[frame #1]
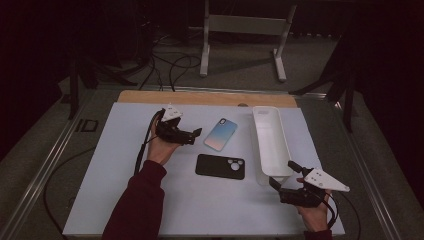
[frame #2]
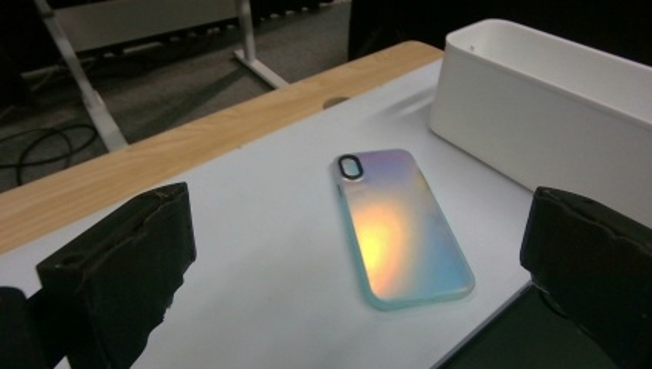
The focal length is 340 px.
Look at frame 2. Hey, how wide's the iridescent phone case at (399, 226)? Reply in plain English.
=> 77 millimeters, roughly.
